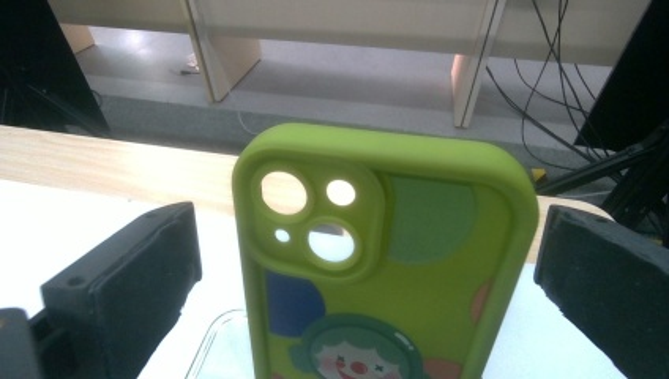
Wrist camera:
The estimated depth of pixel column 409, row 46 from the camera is 137 cm.
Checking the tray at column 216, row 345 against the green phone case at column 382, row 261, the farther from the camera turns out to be the tray.
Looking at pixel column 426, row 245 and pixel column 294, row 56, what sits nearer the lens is pixel column 426, row 245.
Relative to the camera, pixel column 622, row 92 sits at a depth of 99 cm.
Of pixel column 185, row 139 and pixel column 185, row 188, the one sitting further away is pixel column 185, row 139.
